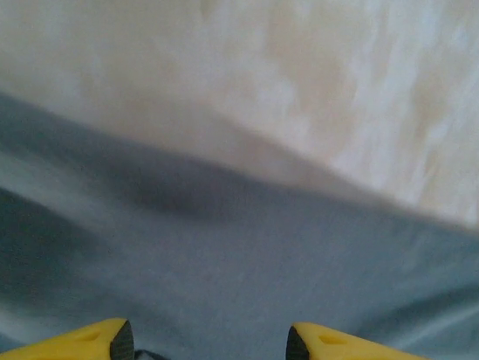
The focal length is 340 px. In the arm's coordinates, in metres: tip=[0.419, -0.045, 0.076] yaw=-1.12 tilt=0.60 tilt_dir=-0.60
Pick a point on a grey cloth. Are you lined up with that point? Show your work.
Grey cloth: pixel (70, 226)
Going straight down, the gripper lands at: (140, 275)
Gap right in the picture: about -0.026 m
Gap up in the picture: about 0.024 m
Picture right, in the arm's axes = (cos(yaw), sin(yaw)) = (cos(-1.12), sin(-1.12)) = (0.436, -0.900)
Picture up, in the arm's axes = (-sin(yaw), cos(yaw)) = (0.900, 0.436)
Move = gap right * picture right + gap up * picture up = -0.026 * (0.436, -0.900) + 0.024 * (0.900, 0.436) = (0.010, 0.034) m
Target = tip + move = (0.419, -0.045) + (0.010, 0.034) = (0.429, -0.011) m
Length of the move = sqrt(0.010^2 + 0.034^2) = 0.035 m
Lined up (within 0.02 m)? 0.035 >= 0.02, so no
